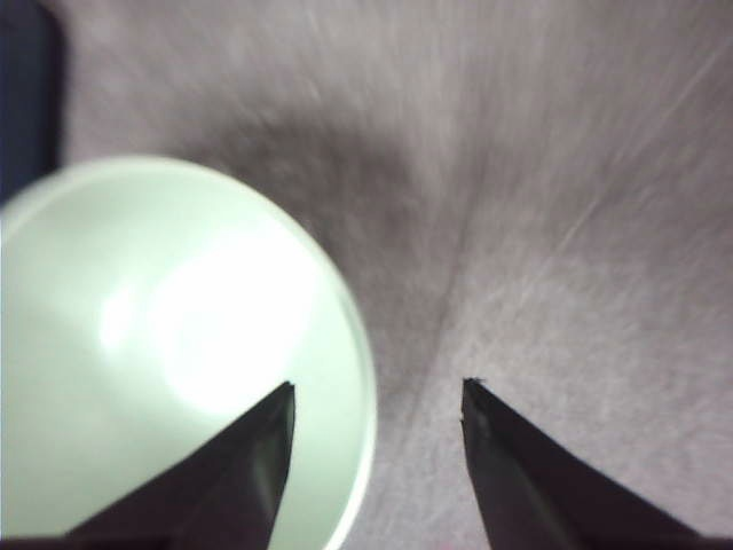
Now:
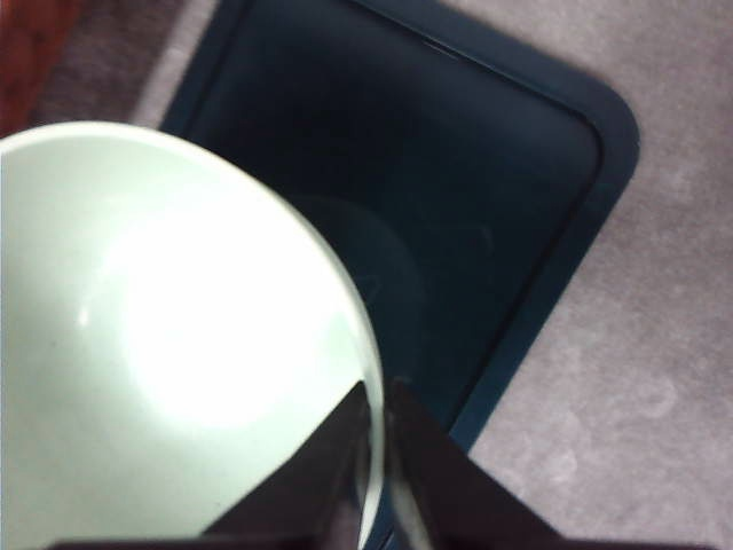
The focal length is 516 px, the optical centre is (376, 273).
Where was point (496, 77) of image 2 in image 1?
out of view
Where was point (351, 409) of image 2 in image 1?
on the gripper
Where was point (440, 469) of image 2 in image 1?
on the gripper
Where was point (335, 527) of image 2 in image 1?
on the gripper
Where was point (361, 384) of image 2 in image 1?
on the gripper
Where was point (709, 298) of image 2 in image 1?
[147, 100]
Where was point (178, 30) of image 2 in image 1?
out of view
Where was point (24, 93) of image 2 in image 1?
out of view
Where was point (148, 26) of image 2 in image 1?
out of view
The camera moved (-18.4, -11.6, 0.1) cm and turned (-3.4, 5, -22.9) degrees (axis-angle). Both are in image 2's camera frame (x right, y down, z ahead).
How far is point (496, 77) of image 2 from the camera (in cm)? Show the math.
Same point in image 1: out of view, so can't triangulate
Estimated depth ≈ 18.1 cm
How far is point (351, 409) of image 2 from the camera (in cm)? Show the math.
Same point in image 1: it moves with the camera, so can't triangulate
Estimated depth ≈ 10.7 cm
